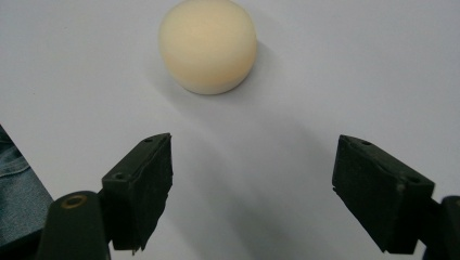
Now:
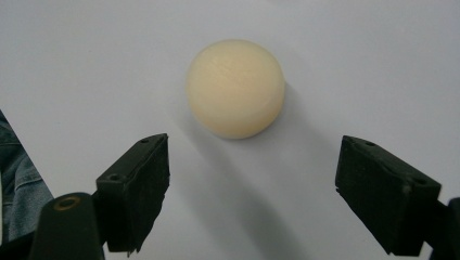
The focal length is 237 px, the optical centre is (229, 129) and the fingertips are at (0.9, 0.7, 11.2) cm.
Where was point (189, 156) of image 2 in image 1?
[176, 125]
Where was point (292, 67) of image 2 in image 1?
[265, 28]
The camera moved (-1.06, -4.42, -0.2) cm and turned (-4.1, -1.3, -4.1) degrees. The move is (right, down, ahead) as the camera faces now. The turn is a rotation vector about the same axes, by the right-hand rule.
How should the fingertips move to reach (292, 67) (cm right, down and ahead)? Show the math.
Match in image 1: (265, 28)
Lens distortion: small
With the camera's turn undone = (265, 28) rotated by (4.1, 1.3, 4.1) degrees = (280, 10)
Disparity in y = 10 - 67 = -57 px
Pixels from centre = 10 - 129 = -119 px
Depth = (focal length × move down - pixels from centre × move ahead) / disparity = (237 × (-4.42) - (-119) × (-0.2)) / (-57) = (-1047.54 - 23.8) / (-57) = -1071.34 / (-57) = 18.8 cm
Right of the camera = (x - centre x) × depth / focal length = (292 - 229) × 18.8 / 237 = 5.0 cm
Down from the camera = (y - centre y) × depth / focal length = (67 - 129) × 18.8 / 237 = -4.9 cm
Offset = (right, down, depth) - fingertips = (5.0, -4.9, 18.8) - (0.9, 0.7, 11.2) = (4.1, -5.6, 7.6) cm
Would the fingertips close on that exact spot? no
